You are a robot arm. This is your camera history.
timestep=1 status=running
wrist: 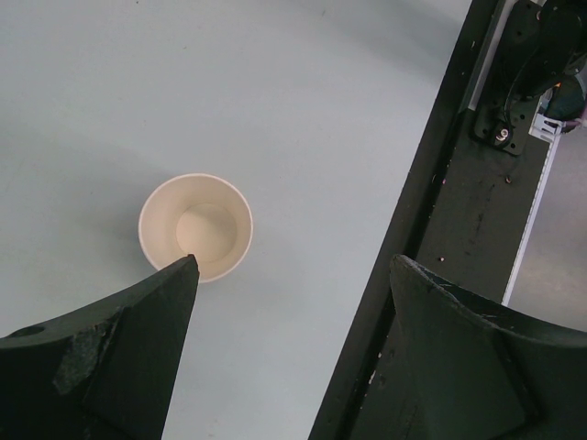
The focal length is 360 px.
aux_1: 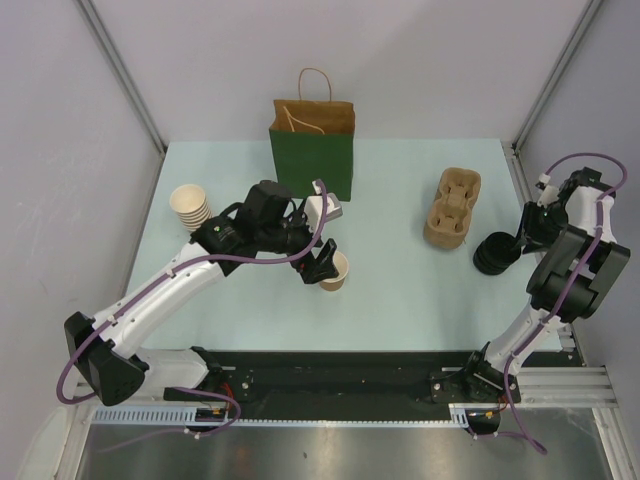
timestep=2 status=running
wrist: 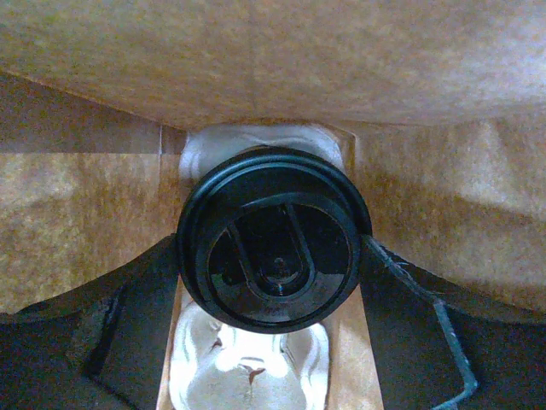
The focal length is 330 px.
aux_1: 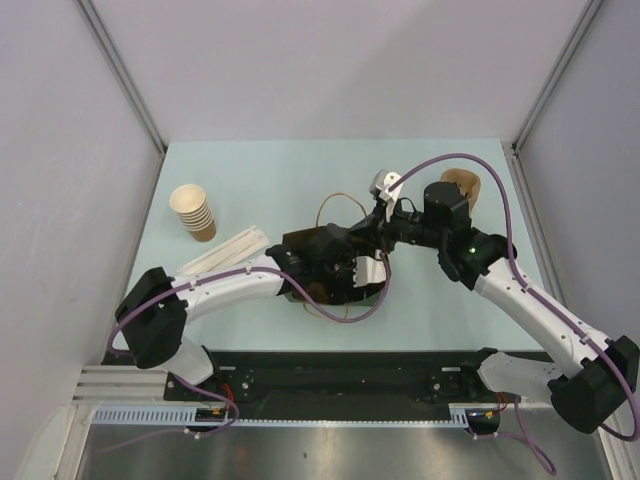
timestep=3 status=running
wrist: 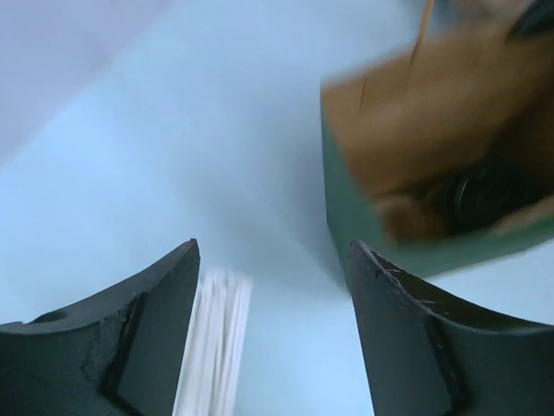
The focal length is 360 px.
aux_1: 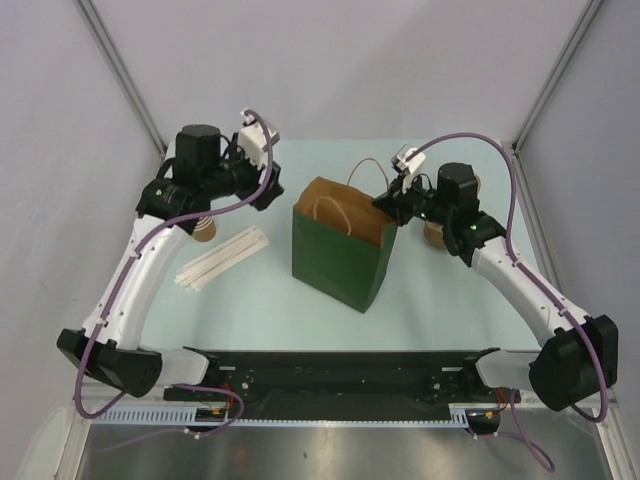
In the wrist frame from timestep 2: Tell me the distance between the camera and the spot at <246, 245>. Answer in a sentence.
Seen from the camera, the spot at <246, 245> lies at a depth of 5.1 inches.
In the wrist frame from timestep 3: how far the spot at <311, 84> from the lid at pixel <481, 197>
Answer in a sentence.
The spot at <311, 84> and the lid at pixel <481, 197> are 11.4 inches apart.
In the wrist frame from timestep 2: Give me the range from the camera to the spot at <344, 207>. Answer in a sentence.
Measured from the camera, the spot at <344, 207> is 5.3 inches away.
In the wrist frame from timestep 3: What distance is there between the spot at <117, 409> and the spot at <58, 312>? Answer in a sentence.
Between the spot at <117, 409> and the spot at <58, 312>, the distance is 1.0 inches.
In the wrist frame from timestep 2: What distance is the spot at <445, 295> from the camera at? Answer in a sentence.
The estimated depth of the spot at <445, 295> from the camera is 3.3 inches.
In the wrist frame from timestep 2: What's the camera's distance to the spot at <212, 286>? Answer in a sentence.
Measured from the camera, the spot at <212, 286> is 5.2 inches away.
